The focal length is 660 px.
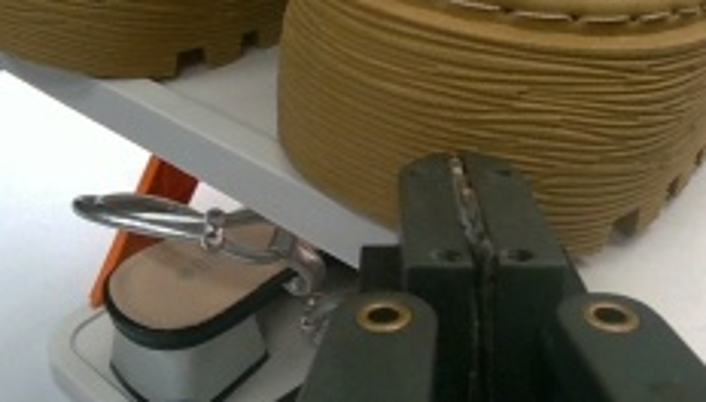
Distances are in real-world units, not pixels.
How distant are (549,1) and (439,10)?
0.060ft

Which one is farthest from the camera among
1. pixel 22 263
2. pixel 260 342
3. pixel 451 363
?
pixel 22 263

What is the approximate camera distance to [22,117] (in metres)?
0.464

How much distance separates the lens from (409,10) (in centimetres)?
11.2

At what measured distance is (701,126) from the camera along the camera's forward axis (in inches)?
4.38

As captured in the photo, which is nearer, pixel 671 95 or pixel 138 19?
pixel 671 95

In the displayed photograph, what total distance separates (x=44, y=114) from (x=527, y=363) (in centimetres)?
46.4

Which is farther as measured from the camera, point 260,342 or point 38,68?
point 260,342

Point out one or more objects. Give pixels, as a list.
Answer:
- metal buckle ring (141, 214)

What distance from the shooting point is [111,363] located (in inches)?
11.58

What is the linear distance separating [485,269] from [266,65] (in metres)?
0.114

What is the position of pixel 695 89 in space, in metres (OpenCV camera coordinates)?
(0.053, -0.017, 0.097)

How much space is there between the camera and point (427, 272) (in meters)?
0.075

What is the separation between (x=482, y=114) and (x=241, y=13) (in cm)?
9.5

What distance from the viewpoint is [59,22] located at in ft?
0.496

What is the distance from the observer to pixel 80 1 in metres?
0.149

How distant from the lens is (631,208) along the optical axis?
10.5 cm

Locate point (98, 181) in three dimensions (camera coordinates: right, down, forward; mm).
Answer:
(-154, -13, 413)
